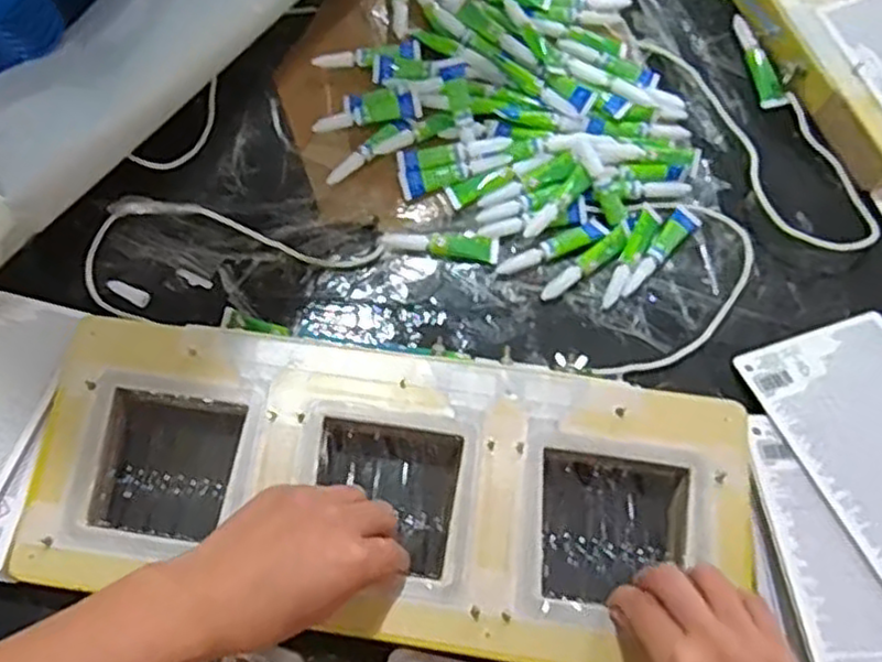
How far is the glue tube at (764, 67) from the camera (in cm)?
60.0
